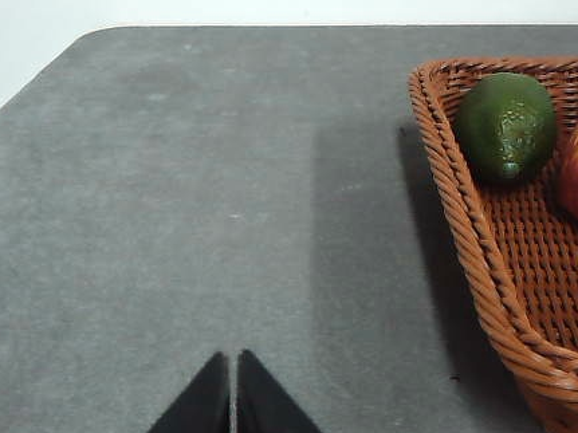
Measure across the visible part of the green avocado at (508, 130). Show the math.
Actual size ≈ 7.2 cm
Endpoints: (484, 76), (531, 180)
Size in the image = √((531 - 484)² + (180 - 76)²) = 114 px
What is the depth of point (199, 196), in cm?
39.5
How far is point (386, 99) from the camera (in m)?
0.52
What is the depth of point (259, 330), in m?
0.29
